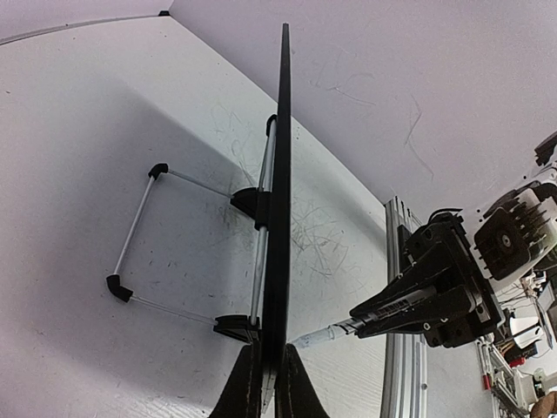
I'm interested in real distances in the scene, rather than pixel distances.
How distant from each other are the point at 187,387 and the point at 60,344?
0.348 ft

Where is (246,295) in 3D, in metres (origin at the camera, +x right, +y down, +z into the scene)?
(-0.025, 0.096, 0.297)

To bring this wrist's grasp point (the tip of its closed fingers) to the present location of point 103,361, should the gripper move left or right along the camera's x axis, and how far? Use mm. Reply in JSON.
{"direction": "left", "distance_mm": 125}

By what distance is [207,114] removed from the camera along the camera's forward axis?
440 millimetres

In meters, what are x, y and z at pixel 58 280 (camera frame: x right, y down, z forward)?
(-0.166, 0.061, 0.186)

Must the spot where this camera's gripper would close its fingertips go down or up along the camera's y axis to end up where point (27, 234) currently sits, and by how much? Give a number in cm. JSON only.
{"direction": "up", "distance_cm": 2.6}

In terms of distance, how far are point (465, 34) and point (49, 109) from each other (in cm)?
73.0

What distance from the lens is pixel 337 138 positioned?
0.67 m

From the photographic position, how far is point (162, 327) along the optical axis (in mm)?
222

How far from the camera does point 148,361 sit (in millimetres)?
197

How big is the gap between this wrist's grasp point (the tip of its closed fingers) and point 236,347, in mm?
183

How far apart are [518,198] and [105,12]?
67.2 cm

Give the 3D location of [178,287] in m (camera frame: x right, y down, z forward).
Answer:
(-0.084, 0.077, 0.254)

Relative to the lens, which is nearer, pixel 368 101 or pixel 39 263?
pixel 39 263

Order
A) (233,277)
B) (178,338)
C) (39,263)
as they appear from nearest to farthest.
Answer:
(39,263)
(178,338)
(233,277)

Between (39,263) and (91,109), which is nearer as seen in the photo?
(39,263)

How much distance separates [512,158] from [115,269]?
2.654 ft

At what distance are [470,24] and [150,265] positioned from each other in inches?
27.73

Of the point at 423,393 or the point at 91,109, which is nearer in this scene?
the point at 91,109

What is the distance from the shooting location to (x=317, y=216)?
469 mm

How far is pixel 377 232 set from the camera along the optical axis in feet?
1.91

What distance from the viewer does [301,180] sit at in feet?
1.65

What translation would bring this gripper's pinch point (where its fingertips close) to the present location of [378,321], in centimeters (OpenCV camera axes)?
(7.1, 2.7, 8.5)

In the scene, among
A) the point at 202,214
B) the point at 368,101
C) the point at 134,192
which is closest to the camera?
the point at 134,192

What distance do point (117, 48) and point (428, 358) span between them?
75.8cm

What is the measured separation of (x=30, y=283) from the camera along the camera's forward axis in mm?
168

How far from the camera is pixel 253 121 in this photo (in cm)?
51.6
